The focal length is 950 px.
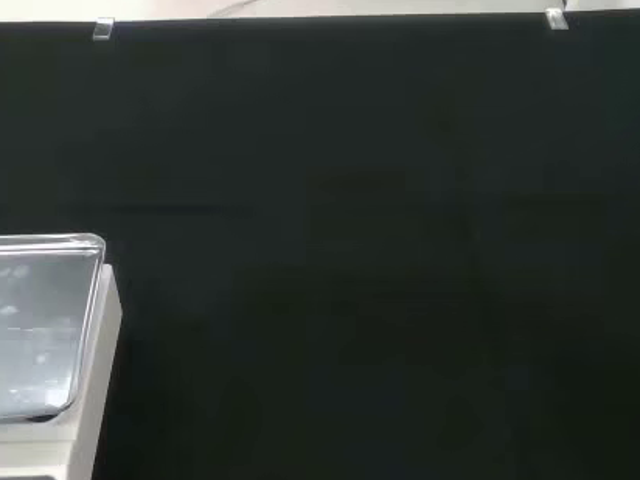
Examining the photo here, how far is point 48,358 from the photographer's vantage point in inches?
23.12

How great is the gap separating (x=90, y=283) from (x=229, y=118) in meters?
0.307

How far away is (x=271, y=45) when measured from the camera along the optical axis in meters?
1.006

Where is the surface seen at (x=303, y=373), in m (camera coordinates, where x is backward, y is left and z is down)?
(-0.658, 0.011, 0.093)

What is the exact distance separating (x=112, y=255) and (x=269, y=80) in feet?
0.951

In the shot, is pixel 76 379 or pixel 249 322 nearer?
pixel 76 379

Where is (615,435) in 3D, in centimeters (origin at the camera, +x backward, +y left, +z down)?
(-62.3, -19.2, 12.8)

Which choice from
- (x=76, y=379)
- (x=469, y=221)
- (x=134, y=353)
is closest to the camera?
(x=76, y=379)

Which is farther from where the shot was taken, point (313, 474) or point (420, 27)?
point (420, 27)

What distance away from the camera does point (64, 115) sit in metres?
0.898

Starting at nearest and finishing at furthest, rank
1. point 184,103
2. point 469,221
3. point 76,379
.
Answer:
point 76,379
point 469,221
point 184,103

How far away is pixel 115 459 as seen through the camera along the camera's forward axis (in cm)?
60.1

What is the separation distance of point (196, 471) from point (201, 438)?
25 mm

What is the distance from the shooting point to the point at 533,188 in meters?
0.823

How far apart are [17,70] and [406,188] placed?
42.2cm

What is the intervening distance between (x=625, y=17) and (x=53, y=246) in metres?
0.706

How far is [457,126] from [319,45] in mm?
199

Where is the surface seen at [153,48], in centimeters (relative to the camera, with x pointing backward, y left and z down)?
(-99.6, 17.5, -20.1)

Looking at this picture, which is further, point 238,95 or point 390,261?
point 238,95

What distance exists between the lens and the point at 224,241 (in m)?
0.763

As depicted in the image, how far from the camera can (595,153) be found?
2.837 feet

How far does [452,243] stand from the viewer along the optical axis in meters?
0.766

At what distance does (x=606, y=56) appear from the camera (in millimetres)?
997
